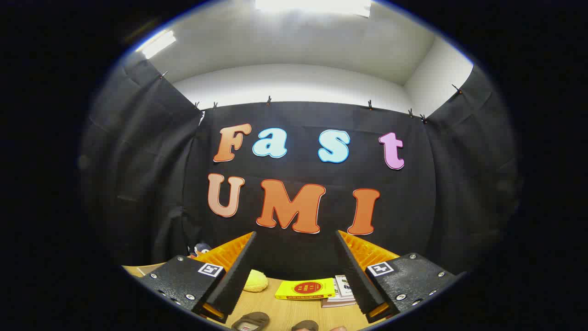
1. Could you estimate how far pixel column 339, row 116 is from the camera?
I'd say 96.3 cm.
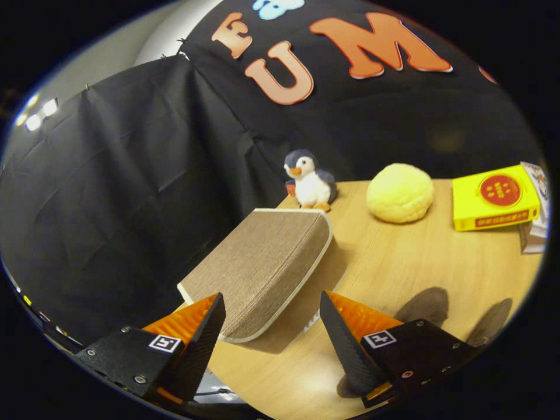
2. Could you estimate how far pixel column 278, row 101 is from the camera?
I'd say 74.3 cm.
